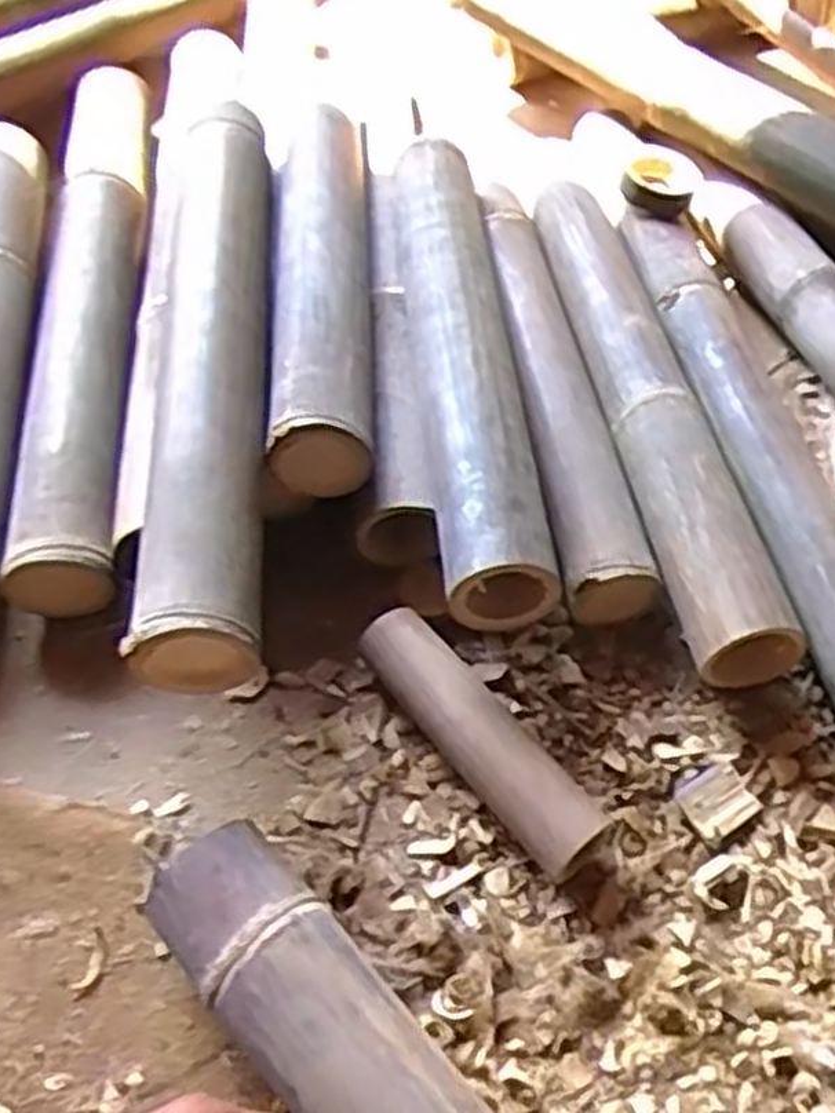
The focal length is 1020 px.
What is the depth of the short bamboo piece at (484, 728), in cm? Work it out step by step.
Endpoints: (373, 621), (584, 853)
Physical span ~ 21.6 cm
Span in the image = sqrt((584 - 373)**2 + (853 - 621)**2) = 314 px
Distance = focal length * physical span / span in the image = 1020 * 21.6 / 314 = 70.2 cm
